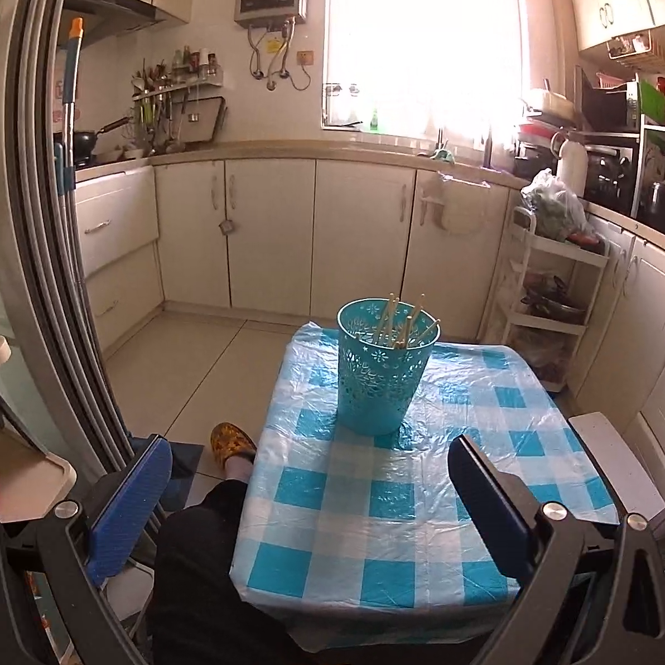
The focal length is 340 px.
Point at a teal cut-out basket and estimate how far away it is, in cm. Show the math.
Position in the image: (380, 377)
Edges: (339, 367), (425, 367)
Size in pixels = 425 - 339 = 86 px
Actual size ≈ 11.0 cm
Distance from the camera = focal length × actual size / size in pixels = 340 × 11.0 / 86 = 43.5 cm
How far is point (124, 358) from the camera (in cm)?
130.9
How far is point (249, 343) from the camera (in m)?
1.443
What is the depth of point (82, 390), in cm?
36.9
